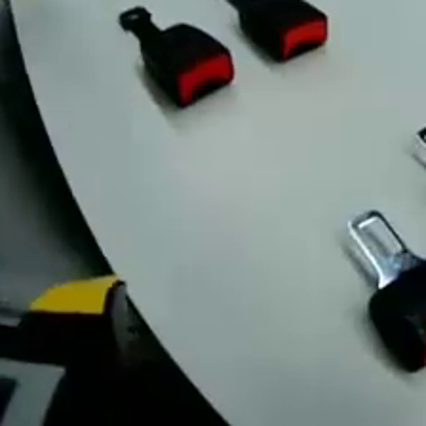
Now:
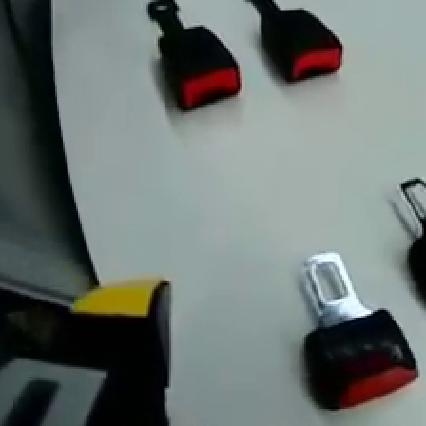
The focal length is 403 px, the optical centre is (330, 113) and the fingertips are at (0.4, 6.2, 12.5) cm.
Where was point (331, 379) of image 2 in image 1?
[411, 337]
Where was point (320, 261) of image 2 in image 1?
[362, 221]
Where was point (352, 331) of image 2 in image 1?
[419, 279]
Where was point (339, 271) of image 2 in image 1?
[384, 226]
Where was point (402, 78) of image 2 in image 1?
[387, 40]
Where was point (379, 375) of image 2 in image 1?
out of view
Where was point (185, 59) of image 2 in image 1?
[171, 57]
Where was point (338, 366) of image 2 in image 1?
[415, 318]
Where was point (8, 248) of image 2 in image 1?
[18, 269]
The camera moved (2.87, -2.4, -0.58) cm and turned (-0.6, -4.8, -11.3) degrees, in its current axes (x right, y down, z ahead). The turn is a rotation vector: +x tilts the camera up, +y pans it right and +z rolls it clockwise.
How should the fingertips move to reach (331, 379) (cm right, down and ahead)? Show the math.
Same point in image 1: (411, 337)
Lens distortion: large, but it has little effect on this depth
Corrected for the turn = (411, 337) rotated by (0.6, 4.8, 11.3) degrees = (400, 350)
Shift in x = 400 - 331 = 69 px
Pixels from centre = 400 - 330 = 70 px
Depth = (focal length * move right - pixels from centre * move ahead) / shift = (403 * 2.87 - 70 * (-0.58)) / 69 = (1156.61 - (-40.6)) / 69 = 1197.21 / 69 = 17.4 cm
Right of the camera ≈ 0.1 cm
Down from the camera ≈ 13.6 cm
From the fingertips = (right, down, depth) - fingertips = (0.1, 13.6, 17.4) - (0.4, 6.2, 12.5) = (-0.3, 7.4, 4.9) cm
Between the fingers? no
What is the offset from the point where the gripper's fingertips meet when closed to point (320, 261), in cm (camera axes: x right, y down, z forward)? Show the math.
Same point in image 1: (362, 221)
Lens distortion: small
Corrected for the turn = (362, 221) rotated by (0.6, 4.8, 11.3) degrees = (374, 225)
Shift in x = 374 - 320 = 54 px
Pixels from centre = 374 - 330 = 44 px
Depth = (focal length * move right - pixels from centre * move ahead) / shift = (403 * 2.87 - 44 * (-0.58)) / 54 = (1156.61 - (-25.52)) / 54 = 1182.13 / 54 = 21.9 cm
Right of the camera ≈ -0.6 cm
Down from the camera ≈ 8.5 cm
From the fingertips = (right, down, depth) - fingertips = (-0.6, 8.5, 21.9) - (0.4, 6.2, 12.5) = (-1.0, 2.3, 9.4) cm
Between the fingers? no
